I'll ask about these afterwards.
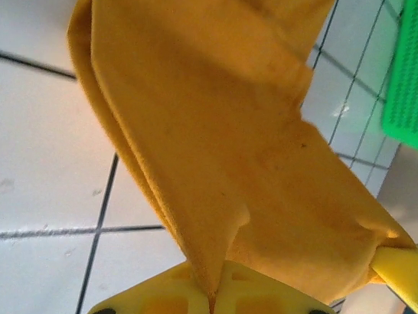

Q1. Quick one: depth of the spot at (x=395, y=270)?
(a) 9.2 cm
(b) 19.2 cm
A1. (b)

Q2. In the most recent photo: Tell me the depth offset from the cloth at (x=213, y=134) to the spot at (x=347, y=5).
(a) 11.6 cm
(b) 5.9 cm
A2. (a)

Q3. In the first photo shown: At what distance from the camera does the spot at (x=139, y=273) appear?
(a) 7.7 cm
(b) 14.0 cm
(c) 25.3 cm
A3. (c)

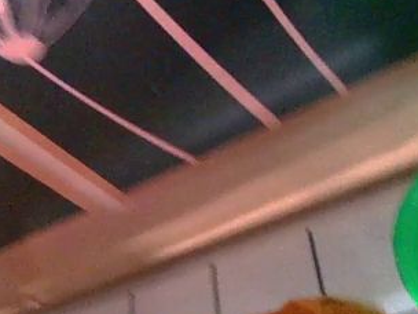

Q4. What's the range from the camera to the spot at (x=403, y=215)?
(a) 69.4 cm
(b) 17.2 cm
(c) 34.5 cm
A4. (c)

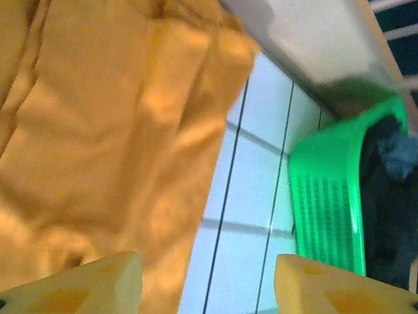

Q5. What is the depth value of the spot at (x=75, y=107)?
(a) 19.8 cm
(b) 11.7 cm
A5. (a)

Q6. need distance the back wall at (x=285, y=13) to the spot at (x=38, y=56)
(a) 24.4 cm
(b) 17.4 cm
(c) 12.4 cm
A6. (a)

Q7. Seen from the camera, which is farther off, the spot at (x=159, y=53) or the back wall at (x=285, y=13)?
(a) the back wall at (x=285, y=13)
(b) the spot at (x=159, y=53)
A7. (a)

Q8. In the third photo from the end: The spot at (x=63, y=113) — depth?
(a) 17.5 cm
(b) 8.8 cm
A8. (a)

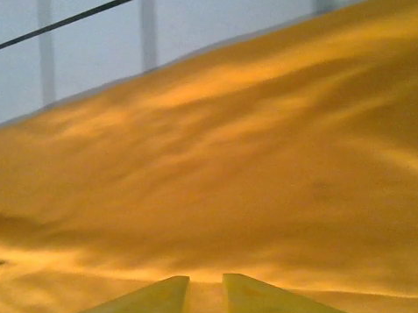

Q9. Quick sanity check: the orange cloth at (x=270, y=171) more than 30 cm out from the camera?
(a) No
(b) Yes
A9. (a)

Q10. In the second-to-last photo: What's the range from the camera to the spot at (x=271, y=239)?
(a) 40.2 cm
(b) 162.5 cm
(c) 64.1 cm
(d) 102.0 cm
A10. (a)

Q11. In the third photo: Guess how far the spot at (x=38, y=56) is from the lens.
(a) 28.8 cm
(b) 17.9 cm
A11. (b)

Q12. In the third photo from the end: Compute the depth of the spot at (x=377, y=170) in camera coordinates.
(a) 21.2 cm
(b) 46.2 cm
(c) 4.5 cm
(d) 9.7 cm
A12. (b)

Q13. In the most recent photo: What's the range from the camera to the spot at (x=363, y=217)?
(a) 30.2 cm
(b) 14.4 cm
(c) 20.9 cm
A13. (b)

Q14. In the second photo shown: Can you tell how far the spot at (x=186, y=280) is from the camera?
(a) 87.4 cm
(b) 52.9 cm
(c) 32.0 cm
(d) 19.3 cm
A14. (b)

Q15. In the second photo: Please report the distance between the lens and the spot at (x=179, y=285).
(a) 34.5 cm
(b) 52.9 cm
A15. (b)

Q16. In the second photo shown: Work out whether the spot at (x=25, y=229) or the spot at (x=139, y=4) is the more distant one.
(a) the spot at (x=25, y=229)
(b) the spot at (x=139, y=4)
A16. (a)

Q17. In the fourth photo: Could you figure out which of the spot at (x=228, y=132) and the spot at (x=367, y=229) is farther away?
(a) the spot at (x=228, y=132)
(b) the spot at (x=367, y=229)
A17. (a)

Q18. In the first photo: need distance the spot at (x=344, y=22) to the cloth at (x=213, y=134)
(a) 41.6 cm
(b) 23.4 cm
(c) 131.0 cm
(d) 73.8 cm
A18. (b)

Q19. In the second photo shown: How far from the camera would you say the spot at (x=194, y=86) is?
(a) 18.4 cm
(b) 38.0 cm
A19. (b)

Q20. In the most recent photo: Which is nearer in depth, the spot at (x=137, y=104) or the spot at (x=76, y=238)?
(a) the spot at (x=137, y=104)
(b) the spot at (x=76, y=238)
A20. (a)

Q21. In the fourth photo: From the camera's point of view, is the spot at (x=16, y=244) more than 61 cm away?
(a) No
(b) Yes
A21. (a)

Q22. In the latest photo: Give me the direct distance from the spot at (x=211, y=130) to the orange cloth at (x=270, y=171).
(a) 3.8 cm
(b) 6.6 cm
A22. (a)

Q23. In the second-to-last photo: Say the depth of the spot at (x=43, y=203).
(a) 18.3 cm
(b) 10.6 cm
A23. (a)

